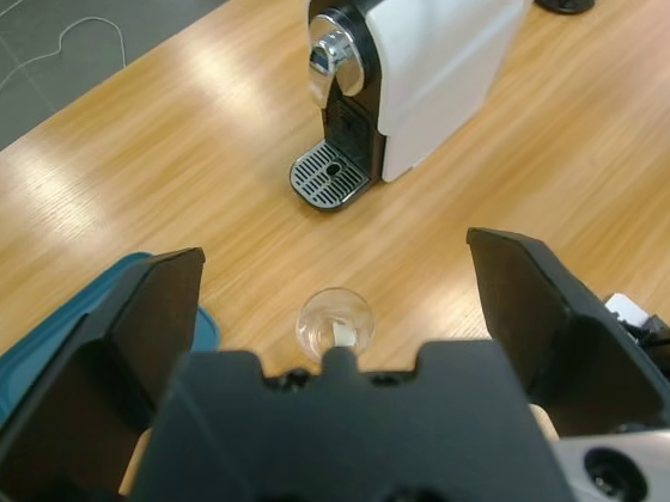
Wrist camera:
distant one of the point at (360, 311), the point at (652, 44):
the point at (652, 44)
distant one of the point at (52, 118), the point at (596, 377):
the point at (52, 118)
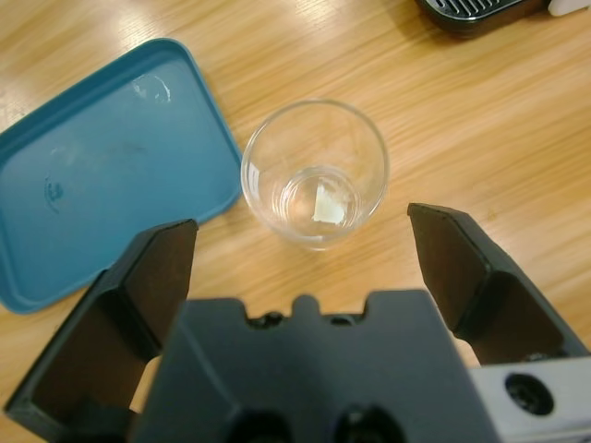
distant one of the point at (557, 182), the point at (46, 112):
the point at (46, 112)
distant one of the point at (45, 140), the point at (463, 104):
the point at (45, 140)
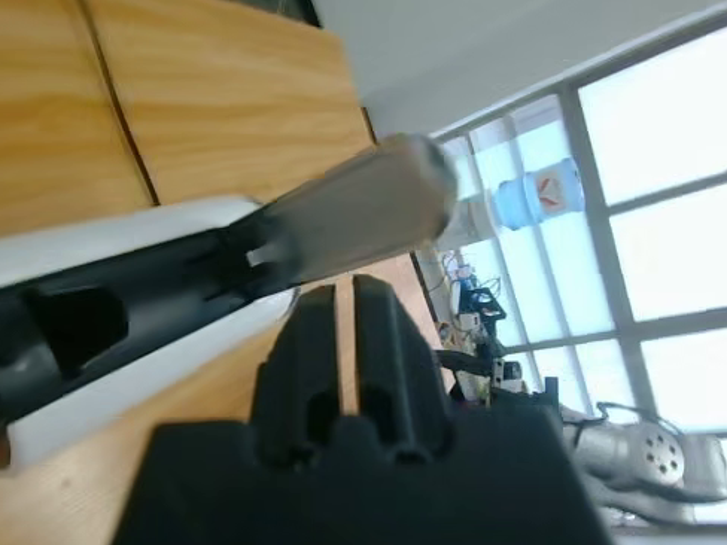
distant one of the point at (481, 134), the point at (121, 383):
the point at (481, 134)
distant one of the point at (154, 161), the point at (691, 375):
the point at (691, 375)
